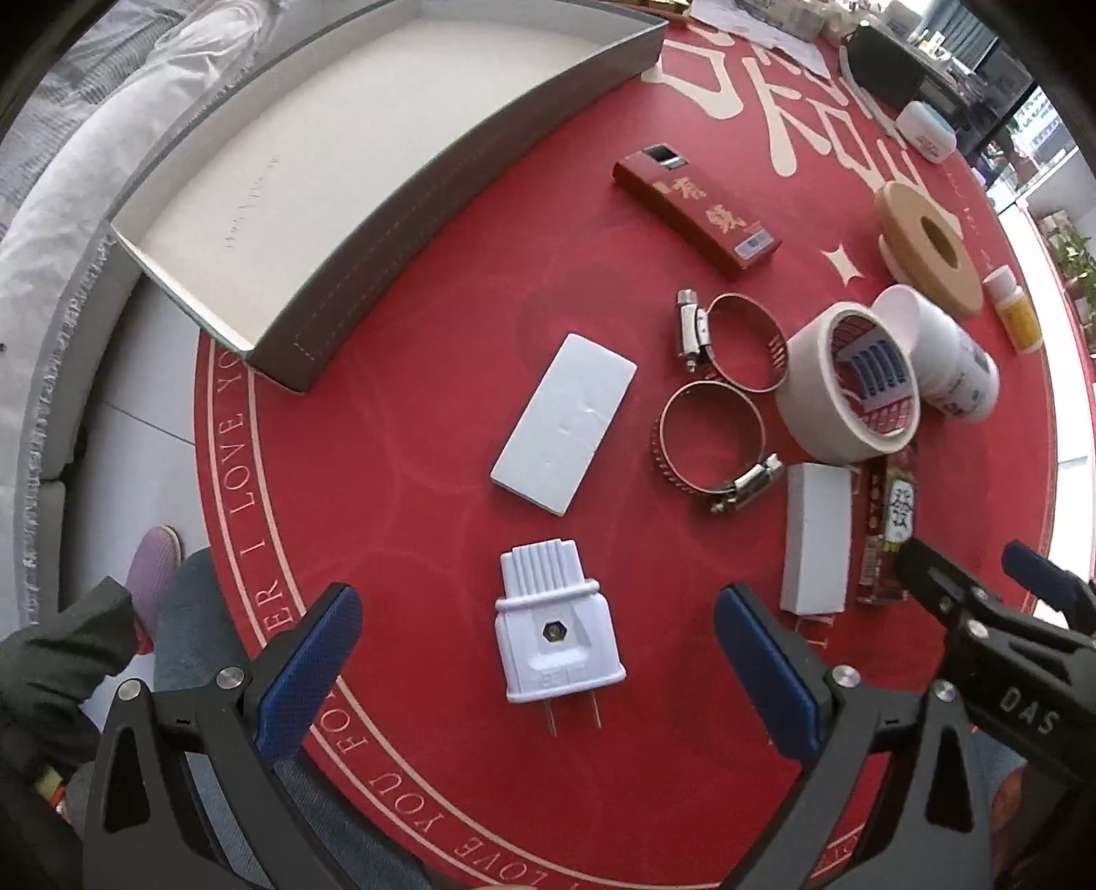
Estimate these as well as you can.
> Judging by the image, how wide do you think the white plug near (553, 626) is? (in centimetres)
Approx. 2.8 centimetres.
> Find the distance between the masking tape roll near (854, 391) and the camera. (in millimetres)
Approx. 123 millimetres.
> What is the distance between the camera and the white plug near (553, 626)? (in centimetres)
Approx. 9.9 centimetres.
